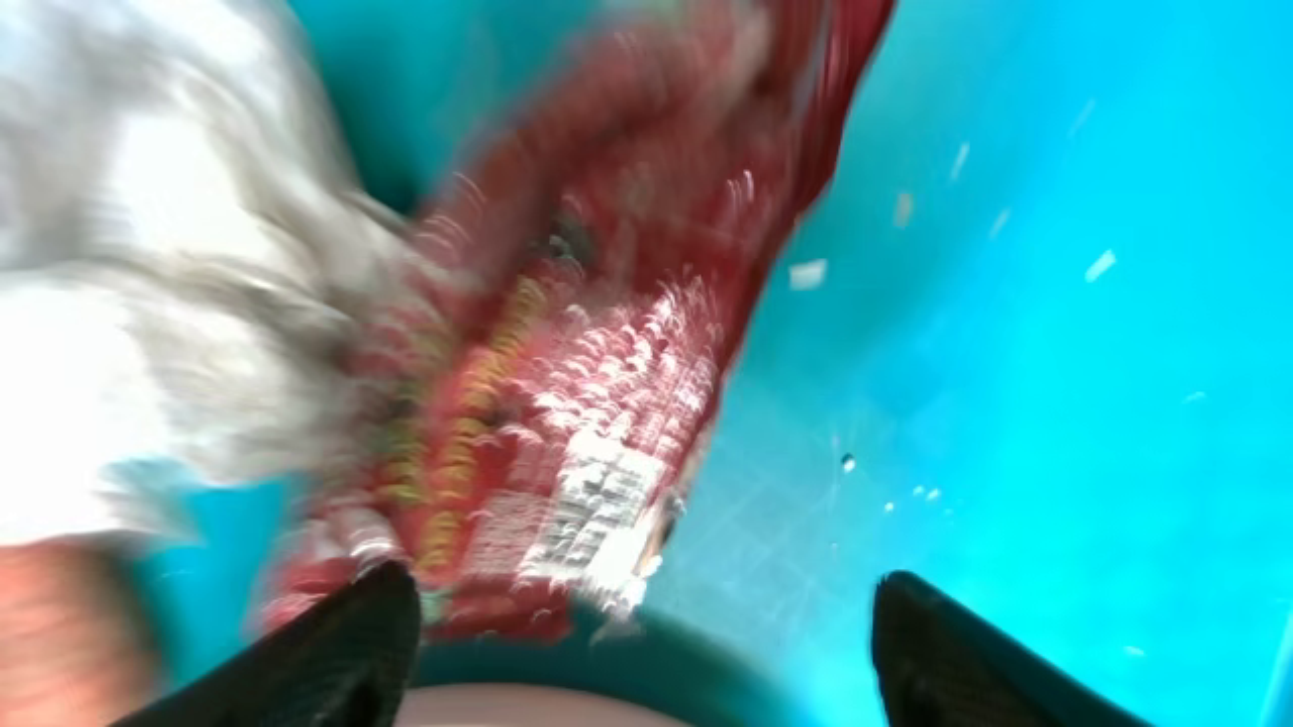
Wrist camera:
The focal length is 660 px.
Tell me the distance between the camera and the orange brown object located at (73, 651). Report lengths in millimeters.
124mm
